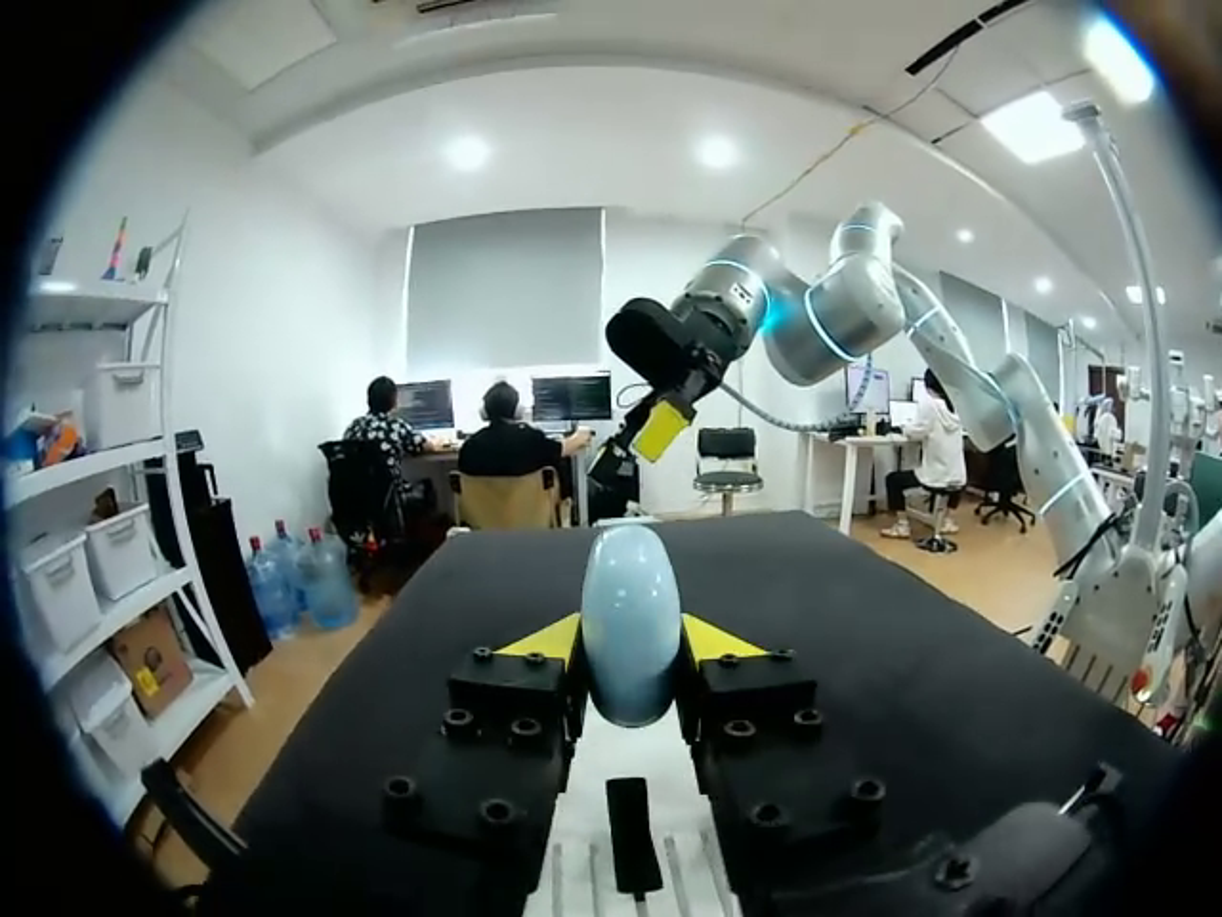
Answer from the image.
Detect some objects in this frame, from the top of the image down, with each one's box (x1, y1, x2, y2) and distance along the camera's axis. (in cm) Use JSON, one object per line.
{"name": "gray window blind", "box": [407, 208, 603, 378], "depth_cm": 262.6}
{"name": "computer monitor", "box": [846, 365, 890, 415], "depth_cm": 259.4}
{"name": "computer monitor", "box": [531, 373, 613, 422], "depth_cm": 268.8}
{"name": "computer monitor", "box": [395, 380, 454, 430], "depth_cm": 253.2}
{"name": "black office chair", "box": [693, 428, 764, 516], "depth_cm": 212.4}
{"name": "white desk", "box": [800, 434, 913, 535], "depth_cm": 223.6}
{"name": "beige chair", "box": [449, 468, 558, 531], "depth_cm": 160.5}

